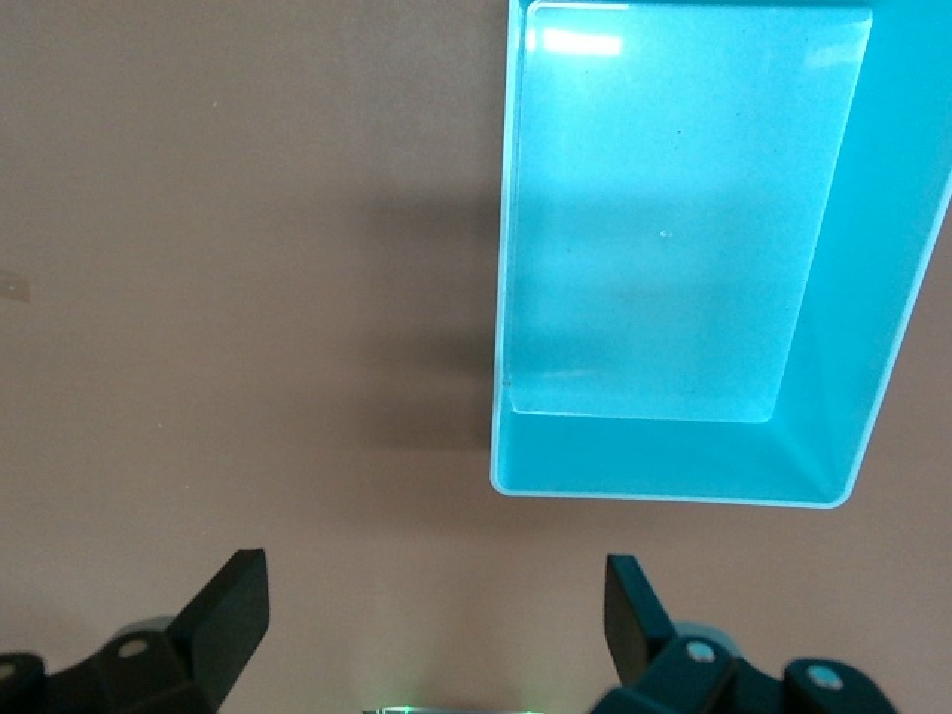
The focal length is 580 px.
How far left or right should I steer the arm to line up with the blue box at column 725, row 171? Right 7.3 inches.
How far does the hand need to go straight ahead to be even with the blue box? 10.0 inches.
I'd like to know the vertical offset, gripper frame, from my fingers' line to the blue box. Up 6.4 inches.
